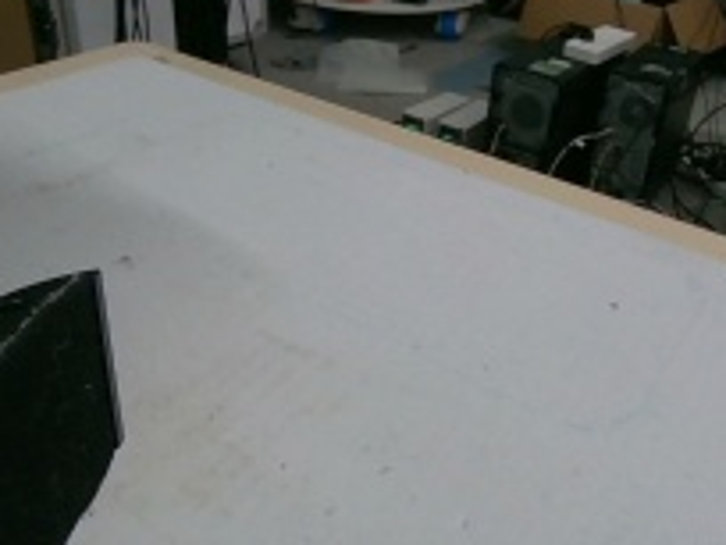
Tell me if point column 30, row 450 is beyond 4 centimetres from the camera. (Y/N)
Y
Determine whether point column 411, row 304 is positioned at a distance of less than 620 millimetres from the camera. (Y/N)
Y
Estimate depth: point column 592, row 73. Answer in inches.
Around 67.8 inches
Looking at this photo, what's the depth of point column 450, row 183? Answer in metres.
Around 0.573 metres
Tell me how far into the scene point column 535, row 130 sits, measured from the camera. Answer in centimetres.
Around 170.6 centimetres
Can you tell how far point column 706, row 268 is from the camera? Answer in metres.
Around 0.489 metres
